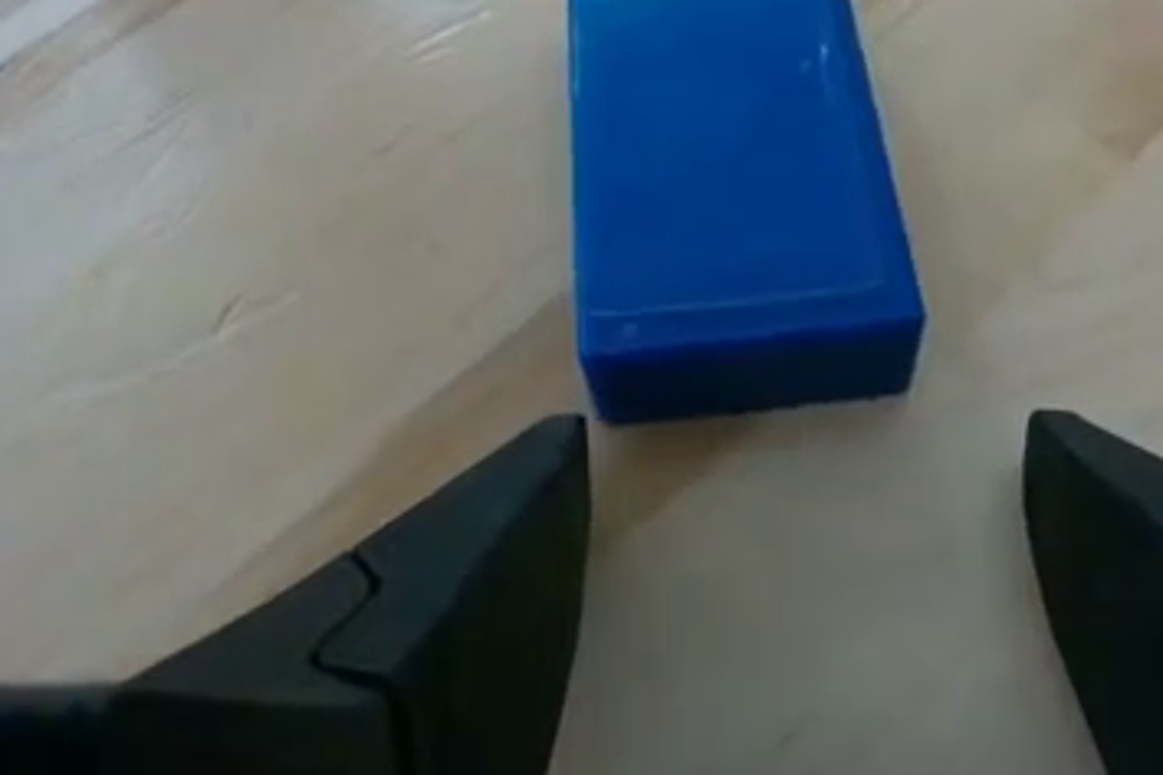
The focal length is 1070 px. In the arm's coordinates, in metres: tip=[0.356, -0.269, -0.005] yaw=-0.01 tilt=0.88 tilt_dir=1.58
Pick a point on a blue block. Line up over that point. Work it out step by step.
Blue block: at (734, 162)
Going straight down, the gripper lands at: (796, 469)
Gap right in the image ≈ -0.005 m
Gap up in the image ≈ 0.029 m
Image right, in the arm's axes = (cos(yaw), sin(yaw)) = (cos(-0.01), sin(-0.01)) = (1.000, -0.010)
Image up, in the arm's axes = (-sin(yaw), cos(yaw)) = (0.010, 1.000)
Move = gap right × image right + gap up × image up = -0.005 × (1.000, -0.010) + 0.029 × (0.010, 1.000) = (-0.005, 0.029) m
New position = tip + move = (0.356, -0.269) + (-0.005, 0.029) = (0.351, -0.240) m
Distance to move = √((-0.005)² + 0.029²) = 0.029 m
Already lined up (within 0.02 m)? 0.029 ≥ 0.02, so no
